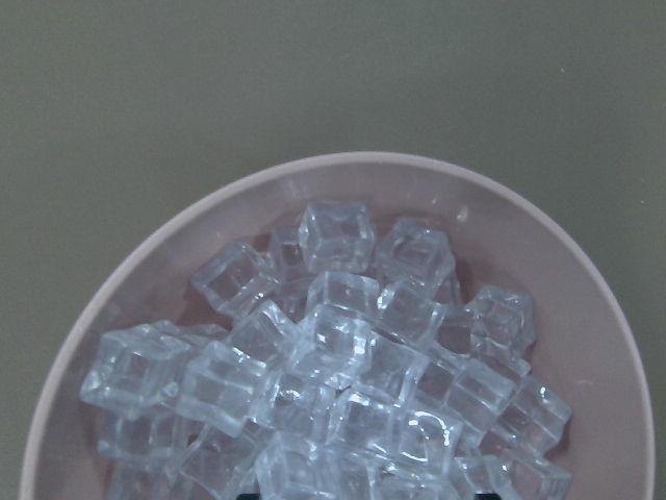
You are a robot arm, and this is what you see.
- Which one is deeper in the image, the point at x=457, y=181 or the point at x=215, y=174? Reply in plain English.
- Looks like the point at x=215, y=174.
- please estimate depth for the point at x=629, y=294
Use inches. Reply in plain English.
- Looks like 11.3 in.
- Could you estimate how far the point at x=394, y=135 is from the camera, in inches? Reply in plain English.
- The depth is 10.1 in.
